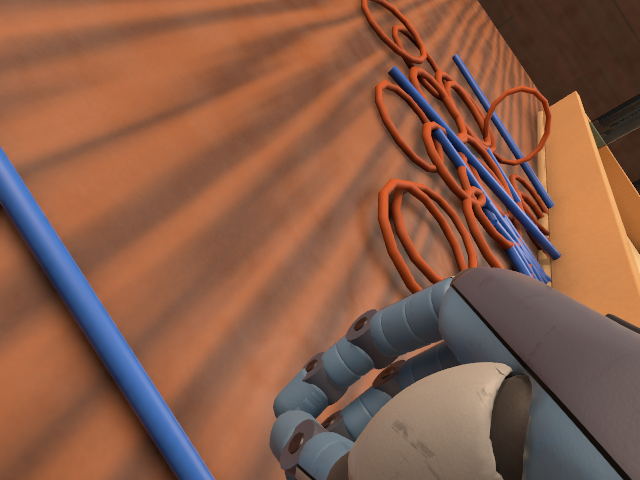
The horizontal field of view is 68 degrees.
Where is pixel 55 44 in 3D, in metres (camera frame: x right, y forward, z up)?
(-0.122, 0.218, 0.090)

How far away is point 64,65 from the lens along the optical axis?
0.709ft

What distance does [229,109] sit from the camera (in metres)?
0.290

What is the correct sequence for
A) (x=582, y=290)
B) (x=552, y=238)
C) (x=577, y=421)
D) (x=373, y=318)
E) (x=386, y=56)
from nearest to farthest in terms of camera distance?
1. (x=577, y=421)
2. (x=373, y=318)
3. (x=582, y=290)
4. (x=386, y=56)
5. (x=552, y=238)

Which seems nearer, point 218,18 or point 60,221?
point 60,221

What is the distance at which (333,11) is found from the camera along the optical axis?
50.1cm

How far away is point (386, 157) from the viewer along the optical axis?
0.425 meters

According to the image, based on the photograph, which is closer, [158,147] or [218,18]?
[158,147]

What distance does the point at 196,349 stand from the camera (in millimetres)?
197

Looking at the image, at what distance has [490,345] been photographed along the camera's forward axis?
3.48 inches

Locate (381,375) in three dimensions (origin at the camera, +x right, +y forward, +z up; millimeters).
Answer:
(20, 151, -43)

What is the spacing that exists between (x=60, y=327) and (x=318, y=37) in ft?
1.196

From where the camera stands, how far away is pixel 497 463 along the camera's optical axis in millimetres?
73

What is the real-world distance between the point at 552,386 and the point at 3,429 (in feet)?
0.491

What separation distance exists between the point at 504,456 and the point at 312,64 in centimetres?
38.2

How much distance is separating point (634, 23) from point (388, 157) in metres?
1.637

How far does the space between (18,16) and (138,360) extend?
16.4cm

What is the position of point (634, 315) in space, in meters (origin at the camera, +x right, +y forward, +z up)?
(0.279, 0.418, -0.067)

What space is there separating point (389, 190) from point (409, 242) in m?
0.042

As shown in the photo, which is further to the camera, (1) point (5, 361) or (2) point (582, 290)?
(2) point (582, 290)

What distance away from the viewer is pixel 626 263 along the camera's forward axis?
0.485 metres

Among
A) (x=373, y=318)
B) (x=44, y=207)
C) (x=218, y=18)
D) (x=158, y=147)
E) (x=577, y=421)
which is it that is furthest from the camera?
(x=218, y=18)

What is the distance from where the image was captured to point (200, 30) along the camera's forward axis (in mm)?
307
